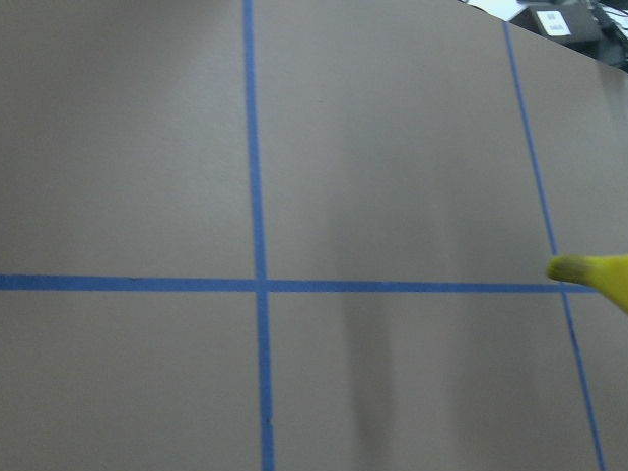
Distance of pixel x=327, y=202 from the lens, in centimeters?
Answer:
43.0 centimeters, roughly.
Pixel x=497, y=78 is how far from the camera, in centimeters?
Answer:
It's 62.8 centimeters away.
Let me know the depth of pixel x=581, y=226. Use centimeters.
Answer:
About 62.6 centimeters.
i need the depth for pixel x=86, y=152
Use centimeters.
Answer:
Around 33.6 centimeters.
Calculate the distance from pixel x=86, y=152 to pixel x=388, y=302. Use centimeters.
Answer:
That's roughly 27.7 centimeters.
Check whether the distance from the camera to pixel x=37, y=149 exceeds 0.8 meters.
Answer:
Nope
